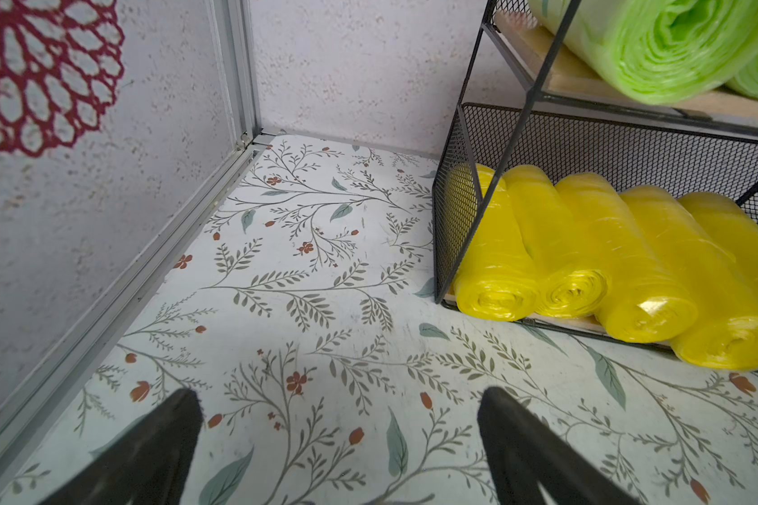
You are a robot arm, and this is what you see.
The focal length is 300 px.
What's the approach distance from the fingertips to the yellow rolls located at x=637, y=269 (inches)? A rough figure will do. The yellow rolls located at x=637, y=269: 4 inches.
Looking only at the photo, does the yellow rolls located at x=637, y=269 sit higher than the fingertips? Yes.
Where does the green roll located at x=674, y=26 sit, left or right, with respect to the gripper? For the green roll located at x=674, y=26, it's right.
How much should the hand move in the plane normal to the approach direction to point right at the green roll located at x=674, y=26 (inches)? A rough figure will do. To line the gripper up with the green roll located at x=674, y=26 in its own frame, it should move 5 inches to the right and 4 inches up.
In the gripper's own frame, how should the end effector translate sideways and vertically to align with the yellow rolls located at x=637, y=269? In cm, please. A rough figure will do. Go 19 centimetres to the right and 2 centimetres down.
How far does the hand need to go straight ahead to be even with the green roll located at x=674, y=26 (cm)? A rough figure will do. Looks like 7 centimetres.
